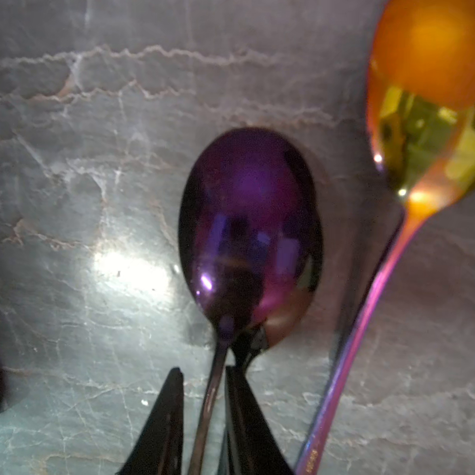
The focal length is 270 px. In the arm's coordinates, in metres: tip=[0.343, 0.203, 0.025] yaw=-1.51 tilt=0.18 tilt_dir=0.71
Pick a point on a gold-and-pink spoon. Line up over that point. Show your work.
Gold-and-pink spoon: at (444, 103)
Going straight down, the gripper lands at: (208, 353)
Error right in the picture ≈ 0.057 m
Error up in the picture ≈ 0.086 m
Picture right, in the arm's axes = (cos(yaw), sin(yaw)) = (cos(-1.51), sin(-1.51)) = (0.061, -0.998)
Picture up, in the arm's axes = (-sin(yaw), cos(yaw)) = (0.998, 0.061)
Move = error right * picture right + error up * picture up = 0.057 * (0.061, -0.998) + 0.086 * (0.998, 0.061) = (0.089, -0.052) m
Goal = tip + move = (0.343, 0.203) + (0.089, -0.052) = (0.432, 0.151) m
Distance to move = sqrt(0.089^2 + (-0.052)^2) = 0.103 m
Lined up before moving (within 0.02 m)? 0.103 >= 0.02, so no
